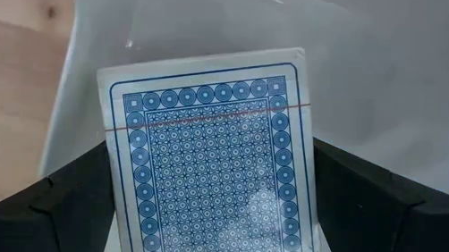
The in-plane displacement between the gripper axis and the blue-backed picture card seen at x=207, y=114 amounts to 5 millimetres left and 22 millimetres up.
